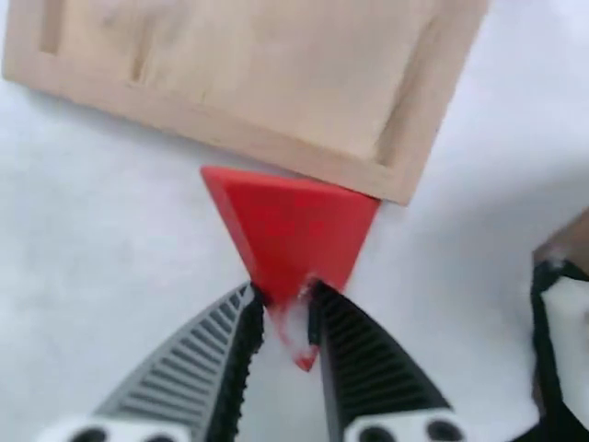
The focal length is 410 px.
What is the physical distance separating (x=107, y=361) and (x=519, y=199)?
148 mm

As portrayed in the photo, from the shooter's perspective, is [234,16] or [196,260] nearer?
[234,16]

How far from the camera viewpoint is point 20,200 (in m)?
0.129

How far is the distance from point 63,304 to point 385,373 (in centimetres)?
10.9

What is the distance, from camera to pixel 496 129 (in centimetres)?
12.2

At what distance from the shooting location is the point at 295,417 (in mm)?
154

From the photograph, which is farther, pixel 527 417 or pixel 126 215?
pixel 527 417

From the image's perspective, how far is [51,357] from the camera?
0.481 feet

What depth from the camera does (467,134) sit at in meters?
0.123

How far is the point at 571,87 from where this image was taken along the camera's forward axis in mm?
117

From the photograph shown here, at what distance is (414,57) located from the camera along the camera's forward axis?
116 millimetres

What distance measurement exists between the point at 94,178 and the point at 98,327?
2.06 inches

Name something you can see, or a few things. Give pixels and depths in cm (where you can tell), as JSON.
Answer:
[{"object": "red triangle", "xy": [293, 226]}, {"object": "tray", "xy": [231, 138], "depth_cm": 12.3}]

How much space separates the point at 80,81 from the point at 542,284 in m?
0.154

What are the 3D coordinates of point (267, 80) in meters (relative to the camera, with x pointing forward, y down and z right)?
(0.120, -0.041, -0.008)

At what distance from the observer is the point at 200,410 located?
0.081 metres

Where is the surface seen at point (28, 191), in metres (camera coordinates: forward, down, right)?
(0.128, -0.010, -0.082)
